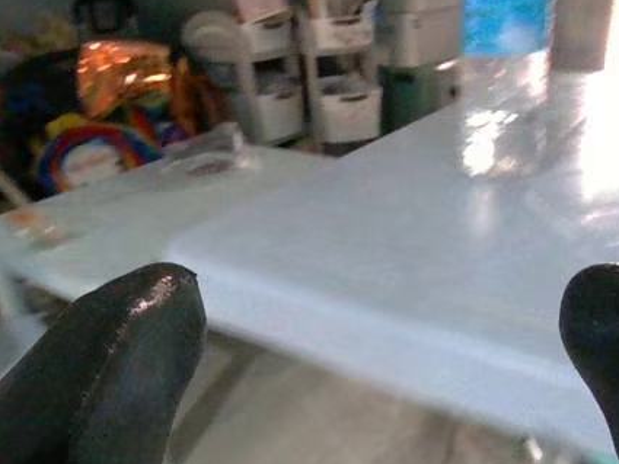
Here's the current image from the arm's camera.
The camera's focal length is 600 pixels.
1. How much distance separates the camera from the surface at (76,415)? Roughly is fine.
6cm
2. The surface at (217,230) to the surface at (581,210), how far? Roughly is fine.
25cm
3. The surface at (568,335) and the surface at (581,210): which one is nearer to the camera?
the surface at (568,335)
